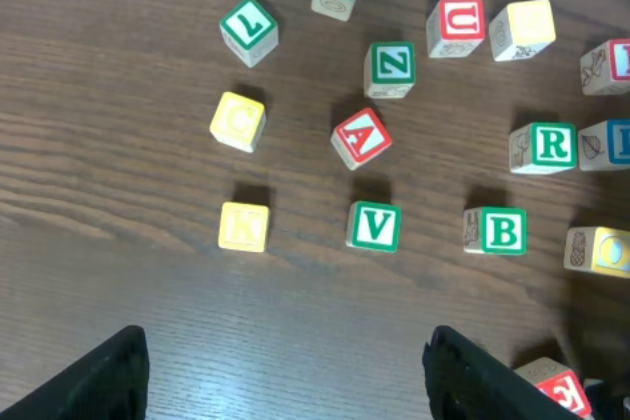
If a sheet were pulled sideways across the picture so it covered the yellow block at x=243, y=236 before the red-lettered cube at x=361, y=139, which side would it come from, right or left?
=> Left.
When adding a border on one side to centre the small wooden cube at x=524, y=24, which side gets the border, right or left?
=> Right.
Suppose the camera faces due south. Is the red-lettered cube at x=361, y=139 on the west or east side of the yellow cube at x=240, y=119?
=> West.
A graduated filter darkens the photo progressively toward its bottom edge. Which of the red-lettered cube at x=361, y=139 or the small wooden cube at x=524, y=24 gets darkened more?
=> The red-lettered cube.
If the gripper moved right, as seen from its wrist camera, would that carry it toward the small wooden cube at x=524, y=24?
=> Yes.
